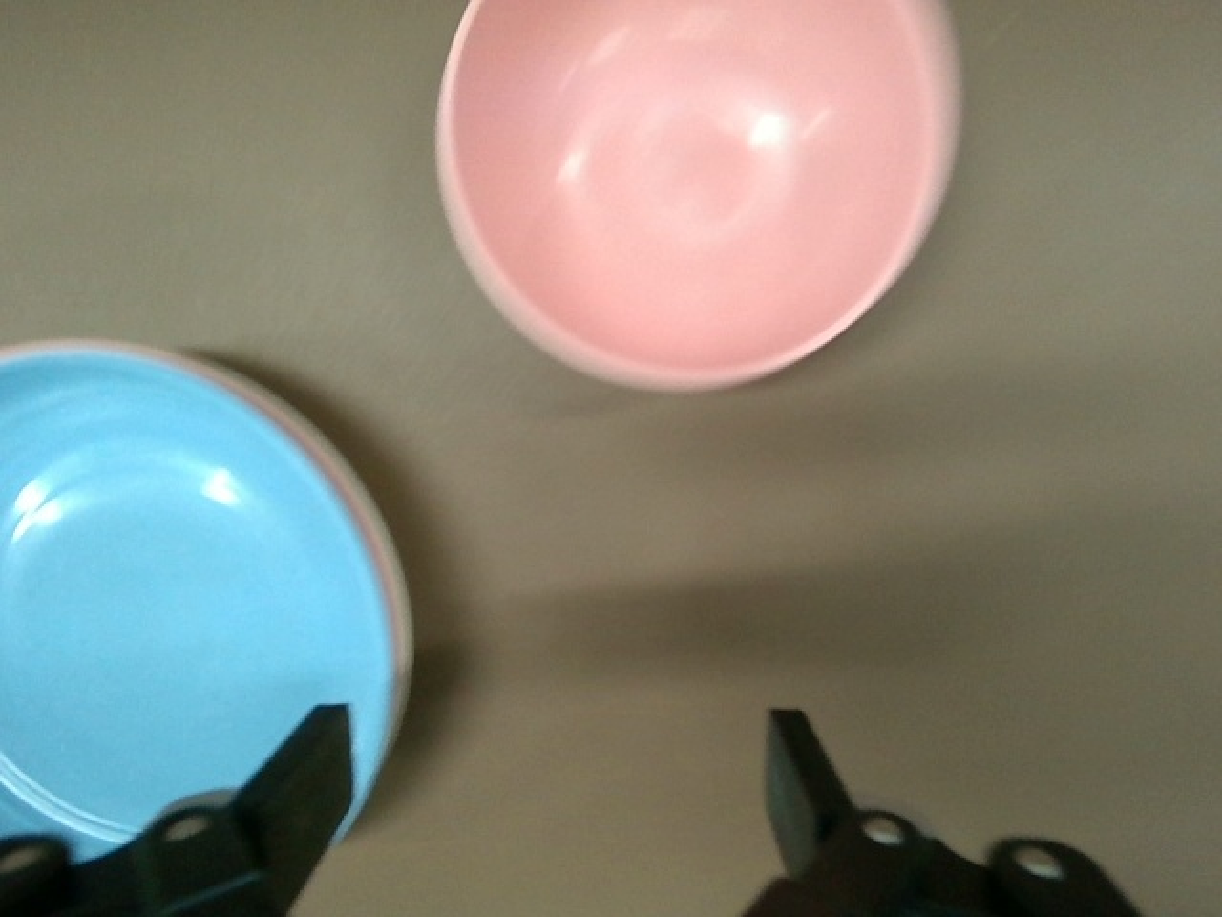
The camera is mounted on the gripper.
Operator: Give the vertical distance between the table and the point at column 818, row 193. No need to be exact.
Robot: 2 cm
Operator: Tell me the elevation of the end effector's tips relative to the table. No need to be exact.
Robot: 11 cm
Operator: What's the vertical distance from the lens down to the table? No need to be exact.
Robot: 26 cm
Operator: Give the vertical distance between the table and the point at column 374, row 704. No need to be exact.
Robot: 4 cm
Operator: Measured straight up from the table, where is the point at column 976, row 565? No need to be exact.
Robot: 0 cm
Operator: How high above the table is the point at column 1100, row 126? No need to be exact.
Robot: 0 cm
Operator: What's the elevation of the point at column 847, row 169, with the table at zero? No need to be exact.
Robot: 3 cm
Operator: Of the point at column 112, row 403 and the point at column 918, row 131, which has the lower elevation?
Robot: The point at column 112, row 403
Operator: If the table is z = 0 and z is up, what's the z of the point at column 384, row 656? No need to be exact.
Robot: 4 cm
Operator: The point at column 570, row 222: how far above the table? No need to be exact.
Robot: 2 cm
